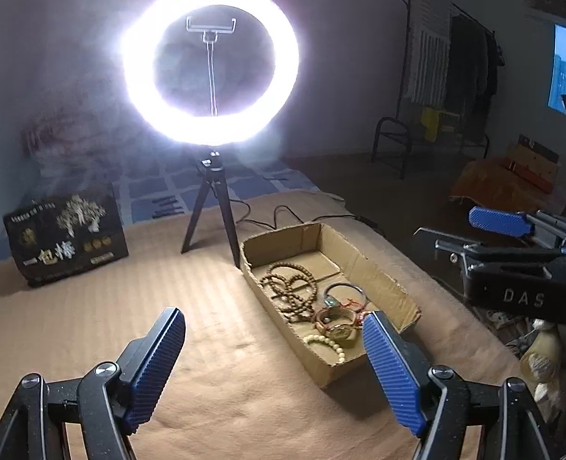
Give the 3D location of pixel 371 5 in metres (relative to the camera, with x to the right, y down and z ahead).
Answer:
(0.607, -1.499, 1.382)

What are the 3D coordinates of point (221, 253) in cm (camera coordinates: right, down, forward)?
(-11.6, 4.5, 52.6)

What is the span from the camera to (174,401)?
0.902ft

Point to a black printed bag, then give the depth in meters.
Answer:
[67, 238], 0.405 meters

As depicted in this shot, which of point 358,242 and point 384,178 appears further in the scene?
point 384,178

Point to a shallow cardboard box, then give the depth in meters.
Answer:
(386,284), 0.407 meters

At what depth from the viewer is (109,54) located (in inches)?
32.09

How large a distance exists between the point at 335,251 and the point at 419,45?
1.825 m

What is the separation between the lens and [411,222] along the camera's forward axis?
1332 mm

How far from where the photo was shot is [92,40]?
2.518 ft

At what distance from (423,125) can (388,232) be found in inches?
47.68

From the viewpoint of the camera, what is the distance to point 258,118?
1.396ft

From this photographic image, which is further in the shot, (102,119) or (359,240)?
(102,119)

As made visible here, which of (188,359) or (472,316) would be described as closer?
(188,359)

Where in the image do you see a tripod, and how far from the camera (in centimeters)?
(210, 63), 34.8 centimeters

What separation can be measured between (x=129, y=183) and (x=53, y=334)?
60.1cm

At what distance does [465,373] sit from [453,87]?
2251 mm

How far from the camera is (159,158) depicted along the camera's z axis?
99.9 centimetres

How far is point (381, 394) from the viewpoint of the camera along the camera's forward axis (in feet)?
0.986

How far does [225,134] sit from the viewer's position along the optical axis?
425 mm

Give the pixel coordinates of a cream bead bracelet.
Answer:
(326, 344)
